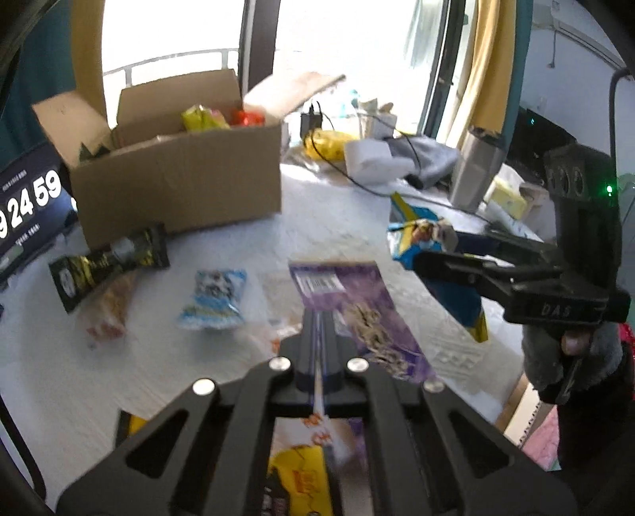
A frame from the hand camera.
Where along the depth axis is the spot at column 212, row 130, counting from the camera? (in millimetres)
220 millimetres
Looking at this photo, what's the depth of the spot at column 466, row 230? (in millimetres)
359 millimetres
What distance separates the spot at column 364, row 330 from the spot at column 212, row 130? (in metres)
0.254 metres
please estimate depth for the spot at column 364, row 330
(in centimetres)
20.4 centimetres
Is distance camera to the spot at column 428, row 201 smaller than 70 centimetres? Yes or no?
Yes
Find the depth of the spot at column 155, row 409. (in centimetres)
13.6 centimetres
